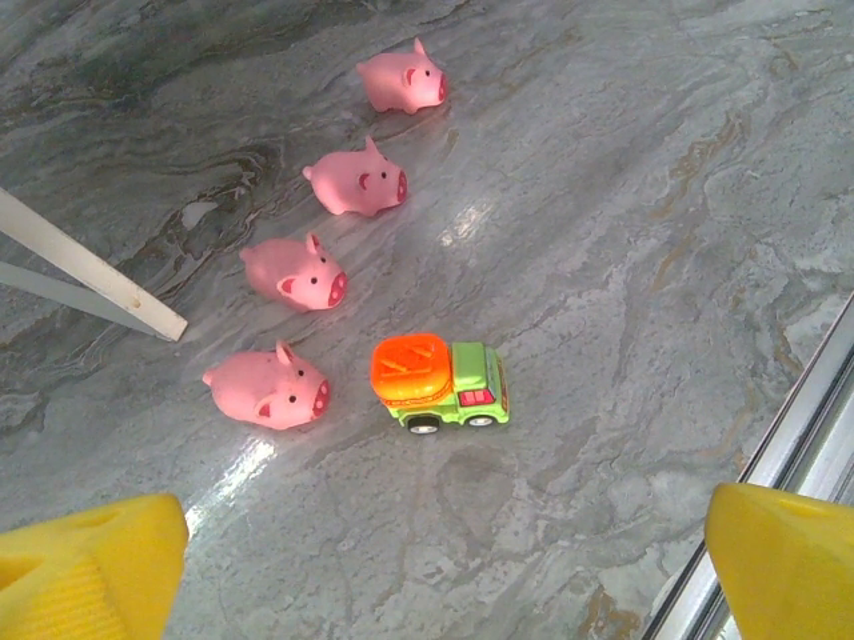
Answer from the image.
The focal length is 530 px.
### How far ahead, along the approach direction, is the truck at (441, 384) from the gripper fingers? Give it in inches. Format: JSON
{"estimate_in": 3.6}

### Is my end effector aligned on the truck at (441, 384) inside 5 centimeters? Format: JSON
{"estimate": true}

